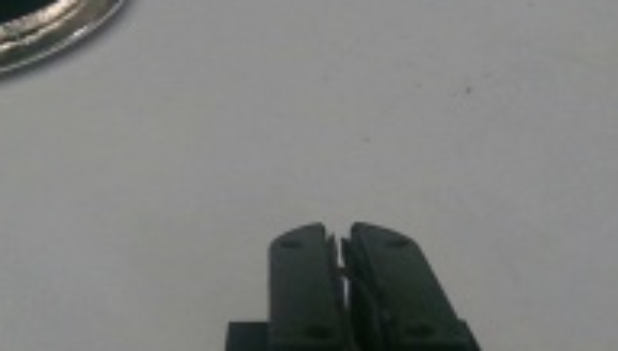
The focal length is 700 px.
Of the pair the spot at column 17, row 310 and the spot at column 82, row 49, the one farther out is the spot at column 82, row 49.
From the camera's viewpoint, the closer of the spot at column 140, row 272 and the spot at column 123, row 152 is the spot at column 140, row 272.
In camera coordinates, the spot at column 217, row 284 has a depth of 158 millimetres.
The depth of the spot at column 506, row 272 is 165 millimetres.
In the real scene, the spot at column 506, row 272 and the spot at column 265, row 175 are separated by 65 millimetres, point to point.
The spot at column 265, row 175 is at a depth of 183 millimetres.
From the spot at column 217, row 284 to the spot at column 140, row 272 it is 19 millimetres.
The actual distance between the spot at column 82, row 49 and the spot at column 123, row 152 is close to 50 millimetres.
